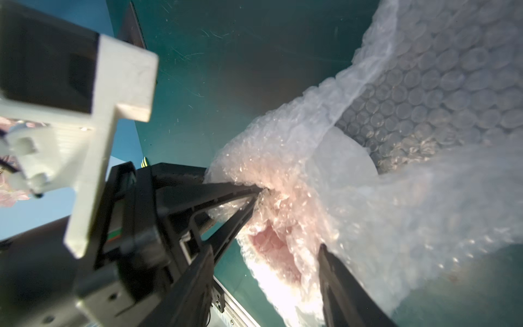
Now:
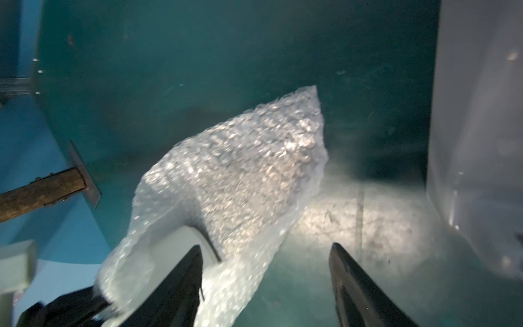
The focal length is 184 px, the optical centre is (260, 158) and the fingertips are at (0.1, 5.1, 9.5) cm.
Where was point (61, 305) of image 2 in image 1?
[165, 173]
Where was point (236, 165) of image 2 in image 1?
out of view
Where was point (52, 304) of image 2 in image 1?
[154, 167]
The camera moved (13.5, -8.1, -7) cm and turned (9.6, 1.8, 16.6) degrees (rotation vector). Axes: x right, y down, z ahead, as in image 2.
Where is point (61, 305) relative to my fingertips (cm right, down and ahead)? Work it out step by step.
Same point in image 1: (165, 173)
Lens distortion: small
Corrected for the turn = (165, 173) rotated by (-9.6, -1.8, -16.6) degrees = (167, 234)
Disparity in x = 167 − 61 = 106 px
Pixels from centre = 167 − 260 = -93 px
Depth = (focal length × move right − pixels from centre × move ahead) ÷ disparity = (184 × 13.5 − (-93) × (-7)) ÷ 106 = (2484 − 651) ÷ 106 = 1833 ÷ 106 = 17.3 cm
Right of the camera ≈ -18.8 cm
Down from the camera ≈ 13.0 cm
Offset = (right, down, depth) − fingertips = (-18.8, 13.0, 17.3) − (0.1, 5.1, 9.5) = (-18.9, 7.9, 7.8) cm
Between the fingers? no
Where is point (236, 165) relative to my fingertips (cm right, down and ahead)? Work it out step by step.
Same point in image 1: out of view, so can't triangulate
Depth by eye ≈ 15.8 cm
Right of the camera = (x − centre x) × depth ÷ focal length = (236 − 260) × 15.8 ÷ 184 = -2.1 cm
Down from the camera = (y − centre y) × depth ÷ focal length = (165 − 158) × 15.8 ÷ 184 = 0.6 cm
Offset = (right, down, depth) − fingertips = (-2.1, 0.6, 15.8) − (0.1, 5.1, 9.5) = (-2.2, -4.5, 6.3) cm
Between the fingers? no
